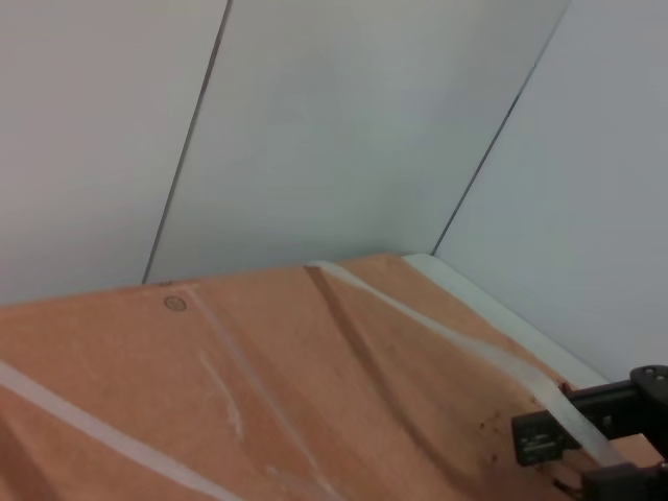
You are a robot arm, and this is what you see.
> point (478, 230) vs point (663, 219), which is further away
point (478, 230)
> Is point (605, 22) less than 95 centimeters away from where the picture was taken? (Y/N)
Y
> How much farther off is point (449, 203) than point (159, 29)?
35.4 centimeters
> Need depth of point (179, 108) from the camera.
54.6 centimeters
